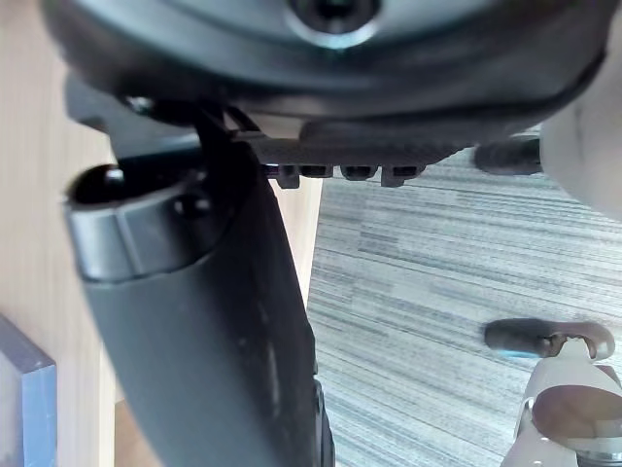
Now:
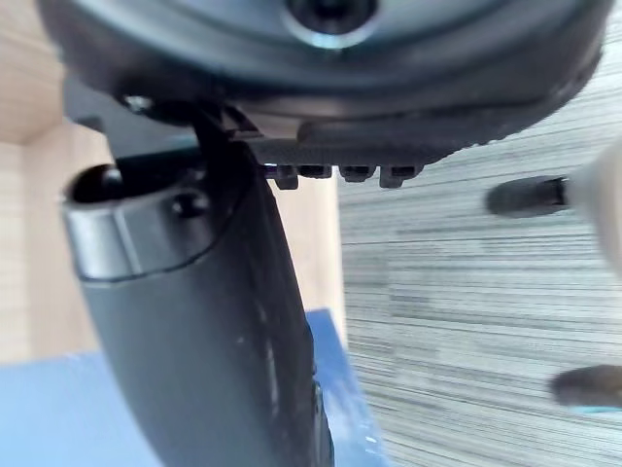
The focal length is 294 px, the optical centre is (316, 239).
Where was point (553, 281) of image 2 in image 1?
[511, 239]
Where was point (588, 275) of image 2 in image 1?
[544, 238]
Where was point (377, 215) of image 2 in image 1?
hidden
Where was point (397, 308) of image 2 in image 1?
[365, 244]
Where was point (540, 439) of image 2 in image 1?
[462, 371]
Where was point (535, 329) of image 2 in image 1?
[483, 279]
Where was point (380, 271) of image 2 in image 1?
[357, 207]
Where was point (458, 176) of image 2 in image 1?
hidden
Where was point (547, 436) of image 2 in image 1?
[469, 369]
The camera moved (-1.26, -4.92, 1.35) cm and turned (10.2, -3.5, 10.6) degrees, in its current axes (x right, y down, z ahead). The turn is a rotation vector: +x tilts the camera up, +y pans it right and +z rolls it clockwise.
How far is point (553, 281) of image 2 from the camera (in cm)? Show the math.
In image 1: (511, 239)
Lens distortion: small
Corrected for the turn = (511, 239) rotated by (-10.2, 3.5, -10.6) degrees = (540, 253)
Shift in y = 253 - 281 = -28 px
Pixels from centre = 253 - 239 = 14 px
Depth = (focal length × move down - pixels from centre × move ahead) / shift = (294 × (-4.92) - 14 × 1.35) / (-28) = (-1446.48 - 18.9) / (-28) = -1465.38 / (-28) = 52.3 cm
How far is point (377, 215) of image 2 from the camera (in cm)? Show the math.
In image 1: hidden, so can't triangulate
Depth by eye ≈ 69.5 cm
